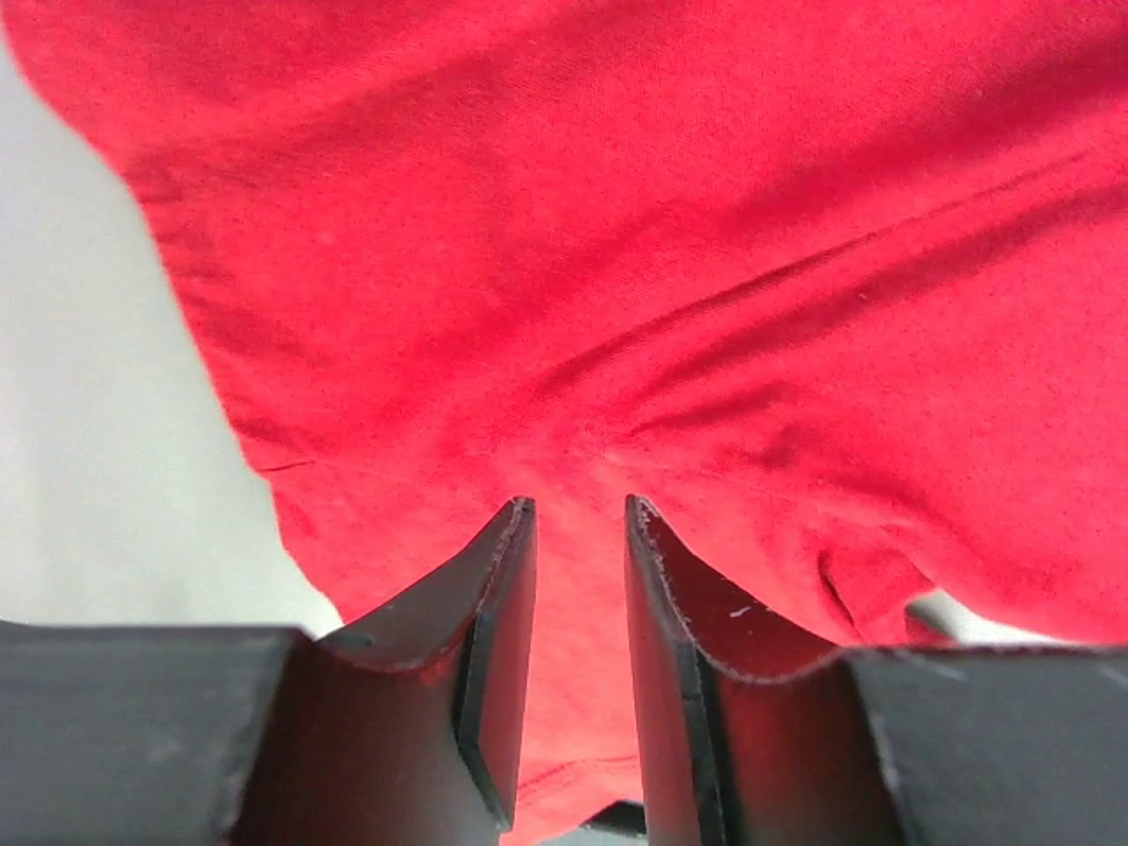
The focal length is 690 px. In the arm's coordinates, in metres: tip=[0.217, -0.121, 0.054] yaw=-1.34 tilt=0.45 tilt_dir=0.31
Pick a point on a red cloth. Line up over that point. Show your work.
Red cloth: pixel (670, 231)
Where the gripper would land: (584, 436)
Offset right in the picture ~ 0.021 m
Offset up in the picture ~ 0.054 m
Picture right, in the arm's axes = (cos(yaw), sin(yaw)) = (cos(-1.34), sin(-1.34)) = (0.229, -0.973)
Picture up, in the arm's axes = (-sin(yaw), cos(yaw)) = (0.973, 0.229)
Move = offset right * picture right + offset up * picture up = 0.021 * (0.229, -0.973) + 0.054 * (0.973, 0.229) = (0.057, -0.008) m
Target = tip + move = (0.217, -0.121) + (0.057, -0.008) = (0.274, -0.129) m
Distance to move = sqrt(0.057**2 + (-0.008)**2) = 0.058 m
Lined up to begin with (within 0.02 m)? 0.058 >= 0.02, so no
